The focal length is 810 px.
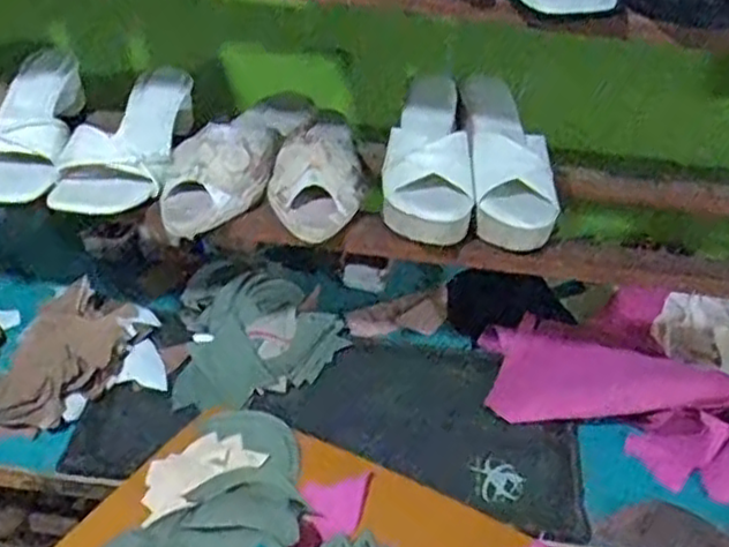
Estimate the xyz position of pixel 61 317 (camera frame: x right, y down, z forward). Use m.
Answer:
(-0.363, 0.053, 0.980)

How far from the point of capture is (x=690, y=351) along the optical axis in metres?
1.019

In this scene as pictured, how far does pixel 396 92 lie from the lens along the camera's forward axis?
101.4 centimetres

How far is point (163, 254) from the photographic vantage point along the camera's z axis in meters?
1.091

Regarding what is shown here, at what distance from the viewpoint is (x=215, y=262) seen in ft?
3.483

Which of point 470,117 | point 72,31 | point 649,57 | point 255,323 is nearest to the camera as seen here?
point 649,57

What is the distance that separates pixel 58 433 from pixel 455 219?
19.31 inches

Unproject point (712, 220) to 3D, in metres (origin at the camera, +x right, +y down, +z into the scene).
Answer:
(0.402, -0.061, 0.923)

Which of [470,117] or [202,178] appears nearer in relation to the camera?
[202,178]

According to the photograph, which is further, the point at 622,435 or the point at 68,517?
the point at 68,517

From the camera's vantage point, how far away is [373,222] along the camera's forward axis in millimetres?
791

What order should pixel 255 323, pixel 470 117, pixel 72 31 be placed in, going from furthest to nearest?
pixel 72 31 → pixel 255 323 → pixel 470 117

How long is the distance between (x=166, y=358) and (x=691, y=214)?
0.640 metres

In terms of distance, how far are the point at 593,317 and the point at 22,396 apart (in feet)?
2.277

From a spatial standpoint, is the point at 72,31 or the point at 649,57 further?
the point at 72,31

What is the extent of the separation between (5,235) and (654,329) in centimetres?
87.7

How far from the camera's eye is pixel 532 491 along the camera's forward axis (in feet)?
2.822

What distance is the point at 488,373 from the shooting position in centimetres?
101.7

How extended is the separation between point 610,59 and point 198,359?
570 mm

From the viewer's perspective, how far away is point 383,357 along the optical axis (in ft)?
3.429

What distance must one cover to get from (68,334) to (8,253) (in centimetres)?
23.4

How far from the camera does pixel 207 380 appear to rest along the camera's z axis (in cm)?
94.8

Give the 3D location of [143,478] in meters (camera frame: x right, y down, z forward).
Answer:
(-0.198, 0.183, 0.730)
